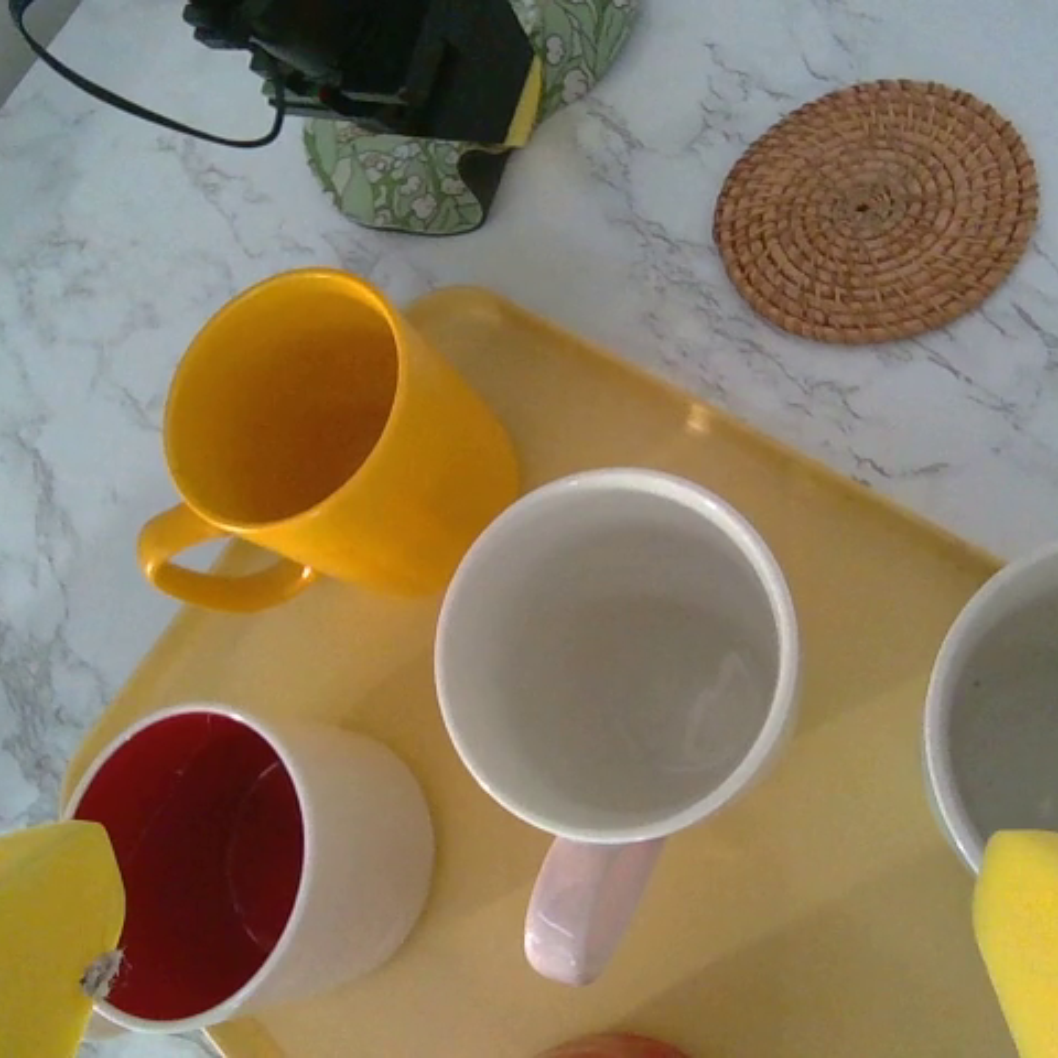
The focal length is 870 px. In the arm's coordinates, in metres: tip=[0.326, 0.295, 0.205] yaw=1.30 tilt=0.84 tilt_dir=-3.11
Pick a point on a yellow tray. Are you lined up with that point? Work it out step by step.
Yellow tray: at (799, 931)
Where the gripper would land if lowered straight down: (742, 865)
Offset right in the image ≈ 0.014 m
Offset up in the image ≈ -0.018 m
Image right, in the arm's axes = (cos(yaw), sin(yaw)) = (cos(1.30), sin(1.30)) = (0.267, 0.964)
Image up, in the arm's axes = (-sin(yaw), cos(yaw)) = (-0.964, 0.267)
Move = offset right × image right + offset up × image up = 0.014 × (0.267, 0.964) + (-0.018) × (-0.964, 0.267) = (0.021, 0.009) m
Target = tip + move = (0.326, 0.295) + (0.021, 0.009) = (0.347, 0.304) m
Distance to move = √(0.021² + 0.009²) = 0.023 m
Lined up (within 0.02 m)? 0.023 ≥ 0.02, so no
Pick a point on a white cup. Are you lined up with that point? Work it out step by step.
White cup: at (618, 638)
Where the gripper would land if lowered straight down: (742, 865)
Offset right in the image ≈ -0.032 m
Offset up in the image ≈ 0.068 m
Image right, in the arm's axes = (cos(yaw), sin(yaw)) = (cos(1.30), sin(1.30)) = (0.267, 0.964)
Image up, in the arm's axes = (-sin(yaw), cos(yaw)) = (-0.964, 0.267)
Move = offset right × image right + offset up × image up = -0.032 × (0.267, 0.964) + 0.068 × (-0.964, 0.267) = (-0.074, -0.013) m
Target = tip + move = (0.326, 0.295) + (-0.074, -0.013) = (0.252, 0.282) m
Distance to move = √((-0.074)² + (-0.013)²) = 0.075 m
Lined up (within 0.02 m)? 0.075 ≥ 0.02, so no
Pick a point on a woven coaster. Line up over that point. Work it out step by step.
Woven coaster: at (878, 210)
Where the gripper would land if lowered straight down: (742, 865)
Offset right in the image ≈ 0.064 m
Offset up in the image ≈ 0.217 m
Image right, in the arm's axes = (cos(yaw), sin(yaw)) = (cos(1.30), sin(1.30)) = (0.267, 0.964)
Image up, in the arm's axes = (-sin(yaw), cos(yaw)) = (-0.964, 0.267)
Move = offset right × image right + offset up × image up = 0.064 × (0.267, 0.964) + 0.217 × (-0.964, 0.267) = (-0.192, 0.120) m
Target = tip + move = (0.326, 0.295) + (-0.192, 0.120) = (0.134, 0.415) m
Distance to move = √((-0.192)² + 0.120²) = 0.226 m
Lined up already (within 0.02 m)? 0.226 ≥ 0.02, so no
